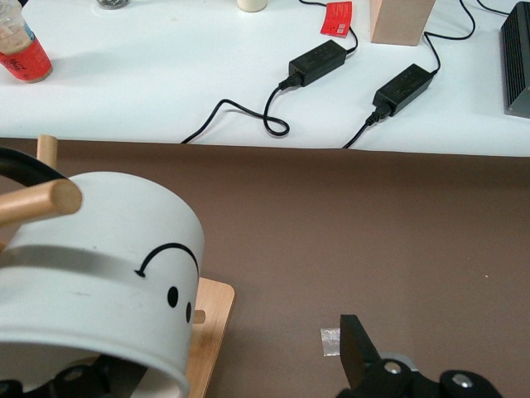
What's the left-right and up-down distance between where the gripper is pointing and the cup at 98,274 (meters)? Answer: 0.052m left and 0.040m up.
